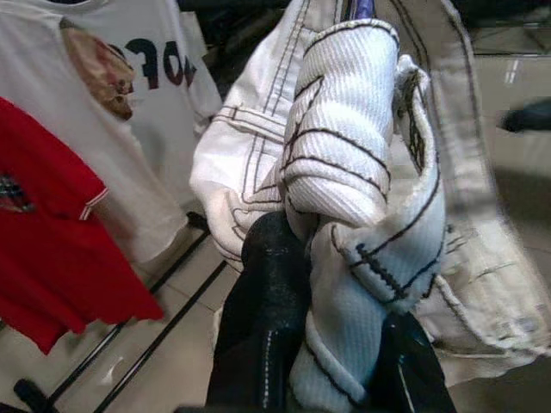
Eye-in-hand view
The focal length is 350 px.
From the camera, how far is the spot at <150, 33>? I'd estimate 661mm.
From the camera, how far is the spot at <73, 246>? I'd estimate 621mm.
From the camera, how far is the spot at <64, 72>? I'd estimate 555mm.
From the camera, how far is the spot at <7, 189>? I'd estimate 545mm.
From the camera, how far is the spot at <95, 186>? I'd estimate 566mm.
